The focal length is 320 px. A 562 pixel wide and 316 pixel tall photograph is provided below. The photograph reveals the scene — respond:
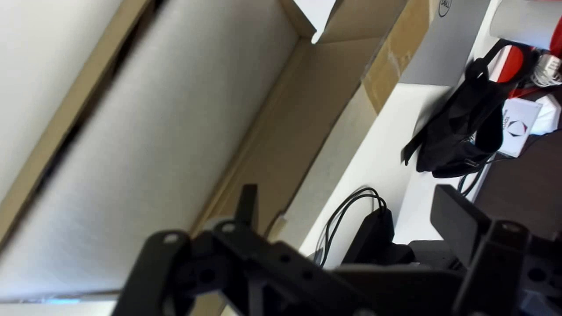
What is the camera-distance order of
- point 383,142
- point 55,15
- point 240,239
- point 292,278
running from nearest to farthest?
point 292,278
point 240,239
point 55,15
point 383,142

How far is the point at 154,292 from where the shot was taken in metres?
0.084

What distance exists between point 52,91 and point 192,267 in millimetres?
165

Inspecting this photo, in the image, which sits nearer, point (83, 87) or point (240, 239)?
point (240, 239)

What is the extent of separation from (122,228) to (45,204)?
0.207ft

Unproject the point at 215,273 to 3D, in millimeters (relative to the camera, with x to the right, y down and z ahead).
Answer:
(-24, 41, 115)

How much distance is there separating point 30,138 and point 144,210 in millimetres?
103

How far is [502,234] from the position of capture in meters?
0.112

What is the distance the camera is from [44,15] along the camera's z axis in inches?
7.18

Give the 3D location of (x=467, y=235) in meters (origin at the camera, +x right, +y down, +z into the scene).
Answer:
(0.074, 0.031, 0.131)

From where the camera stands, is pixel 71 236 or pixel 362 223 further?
pixel 362 223

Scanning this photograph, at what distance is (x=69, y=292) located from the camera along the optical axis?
0.884 ft

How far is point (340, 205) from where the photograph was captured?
581 millimetres

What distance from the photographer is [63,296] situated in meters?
0.267

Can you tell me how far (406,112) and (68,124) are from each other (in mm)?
537

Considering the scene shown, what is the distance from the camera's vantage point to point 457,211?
0.138 m

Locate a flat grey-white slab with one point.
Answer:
(167, 131)

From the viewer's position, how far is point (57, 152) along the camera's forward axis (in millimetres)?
217
